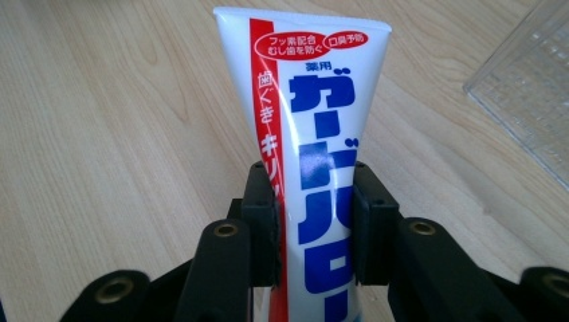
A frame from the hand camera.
the white toothpaste tube at (309, 134) camera distance (m):
0.08
depth difference (the surface at (82, 283) farther than the surface at (303, 108)) (m):
0.07
Euclidean the surface at (525, 227)–the surface at (289, 282) (m):
0.14
